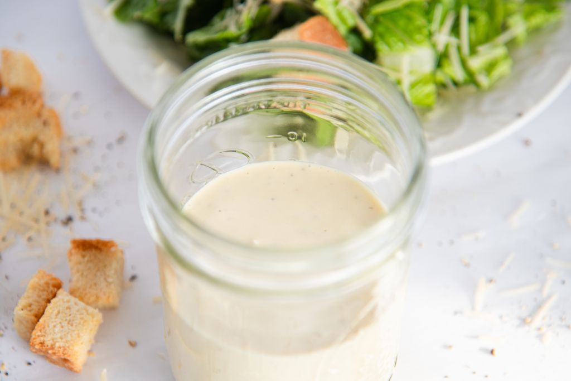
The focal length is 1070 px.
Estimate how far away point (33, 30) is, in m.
0.455
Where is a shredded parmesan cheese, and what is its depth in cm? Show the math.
Location: (479, 294)
Opposite edges: (476, 312), (483, 277)
Size in the image = √((483 - 476)² + (312 - 277)²) = 36 px
True size ≈ 1.2 cm
Distance from the camera = focal length · true size / size in the image = 1070 · 1.2 / 36 = 35.7 cm
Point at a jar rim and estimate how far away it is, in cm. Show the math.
Location: (280, 254)
Opposite edges: (141, 148), (424, 153)
Size in the image = √((424 - 141)² + (153 - 148)²) = 283 px
True size ≈ 7.3 cm
Distance from the camera = focal length · true size / size in the image = 1070 · 7.3 / 283 = 27.6 cm
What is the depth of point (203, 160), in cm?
32.7
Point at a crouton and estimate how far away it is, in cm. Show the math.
Location: (66, 332)
Opposite edges: (54, 363), (77, 299)
Size in the image = √((77 - 54)² + (363 - 299)²) = 68 px
True size ≈ 2.1 cm
Distance from the camera = focal length · true size / size in the image = 1070 · 2.1 / 68 = 33.0 cm
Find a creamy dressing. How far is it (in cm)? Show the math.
Location: (284, 206)
Opposite edges: (185, 206), (382, 207)
Size in the image = √((382 - 185)² + (207 - 206)²) = 197 px
True size ≈ 5.6 cm
Distance from the camera = focal length · true size / size in the image = 1070 · 5.6 / 197 = 30.4 cm
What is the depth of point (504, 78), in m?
0.421
